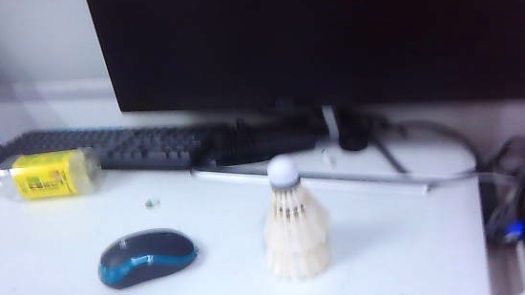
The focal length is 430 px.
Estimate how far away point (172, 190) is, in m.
0.592
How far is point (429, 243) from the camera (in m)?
0.407
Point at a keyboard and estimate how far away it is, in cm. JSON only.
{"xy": [152, 148], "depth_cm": 66.5}
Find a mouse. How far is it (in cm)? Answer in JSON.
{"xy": [144, 256], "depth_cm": 41.9}
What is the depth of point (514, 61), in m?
0.428
